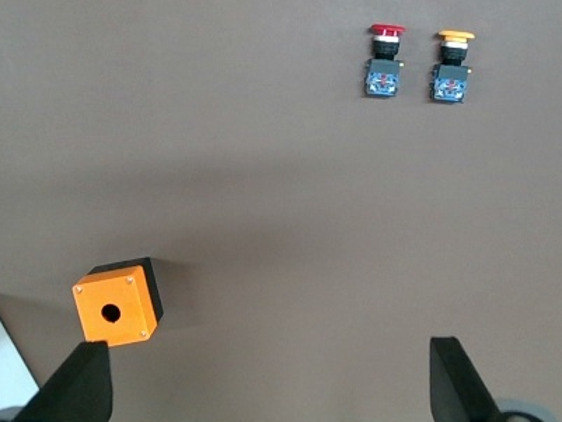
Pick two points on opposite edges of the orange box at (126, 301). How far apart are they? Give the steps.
Actual span ≈ 8.8 cm
Edge pixels: (79, 313), (158, 294)
Apparent span = √((158 − 79)² + (313 − 294)²) = 81 px
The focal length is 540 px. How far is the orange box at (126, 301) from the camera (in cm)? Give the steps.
Depth = focal length × actual span ÷ apparent span = 540 × 8.8 ÷ 81 = 58.7 cm
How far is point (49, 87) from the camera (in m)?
0.629
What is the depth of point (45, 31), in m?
0.621
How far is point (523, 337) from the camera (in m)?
0.665
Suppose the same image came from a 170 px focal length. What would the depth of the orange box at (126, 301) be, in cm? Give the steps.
Depth = focal length × actual span ÷ apparent span = 170 × 8.8 ÷ 81 = 18.5 cm
